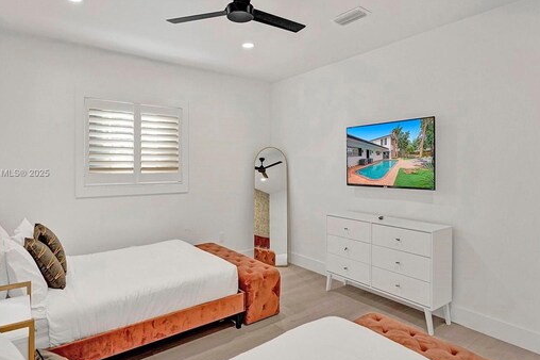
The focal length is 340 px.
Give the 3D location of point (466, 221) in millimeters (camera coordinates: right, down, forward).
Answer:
(1761, 367, 3142)

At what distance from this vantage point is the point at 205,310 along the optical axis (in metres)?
2.84

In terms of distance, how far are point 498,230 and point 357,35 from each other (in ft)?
7.16

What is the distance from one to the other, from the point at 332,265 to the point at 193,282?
1.75 meters

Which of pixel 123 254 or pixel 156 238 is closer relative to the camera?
pixel 123 254

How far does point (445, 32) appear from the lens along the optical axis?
321 centimetres

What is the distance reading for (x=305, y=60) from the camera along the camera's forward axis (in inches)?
163

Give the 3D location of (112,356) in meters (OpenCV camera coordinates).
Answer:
(-1.16, 1.29, 2.43)

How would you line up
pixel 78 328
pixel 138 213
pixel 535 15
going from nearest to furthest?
pixel 78 328
pixel 535 15
pixel 138 213

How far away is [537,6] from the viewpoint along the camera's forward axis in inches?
106

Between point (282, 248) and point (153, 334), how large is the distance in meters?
2.56

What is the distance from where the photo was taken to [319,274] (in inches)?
179

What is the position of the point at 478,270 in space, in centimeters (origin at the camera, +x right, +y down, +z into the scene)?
(183, 79, 308)

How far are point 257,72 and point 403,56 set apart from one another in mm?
1947

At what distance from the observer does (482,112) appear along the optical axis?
3019 millimetres

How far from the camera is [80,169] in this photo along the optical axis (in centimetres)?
356

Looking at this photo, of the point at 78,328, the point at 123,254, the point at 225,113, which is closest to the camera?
the point at 78,328

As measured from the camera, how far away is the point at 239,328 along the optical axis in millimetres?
3030

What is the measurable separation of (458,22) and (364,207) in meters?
2.04

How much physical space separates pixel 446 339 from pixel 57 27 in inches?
176

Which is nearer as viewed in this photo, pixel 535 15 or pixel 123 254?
pixel 535 15

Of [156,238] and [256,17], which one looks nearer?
[256,17]

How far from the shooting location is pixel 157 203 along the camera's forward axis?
13.6ft
